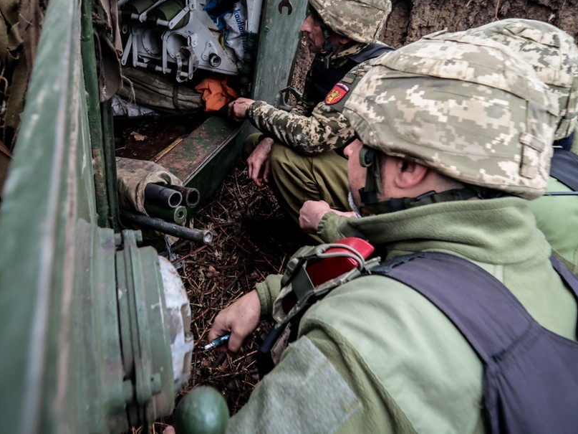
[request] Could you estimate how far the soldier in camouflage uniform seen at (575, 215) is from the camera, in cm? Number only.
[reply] 100.7
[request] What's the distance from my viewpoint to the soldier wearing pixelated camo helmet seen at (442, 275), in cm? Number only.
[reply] 61.7
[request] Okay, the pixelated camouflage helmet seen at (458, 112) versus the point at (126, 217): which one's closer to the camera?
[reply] pixelated camouflage helmet seen at (458, 112)
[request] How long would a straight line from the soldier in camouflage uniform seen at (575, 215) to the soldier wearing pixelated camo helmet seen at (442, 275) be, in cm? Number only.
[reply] 53.9
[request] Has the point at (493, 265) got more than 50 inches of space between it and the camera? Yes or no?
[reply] no
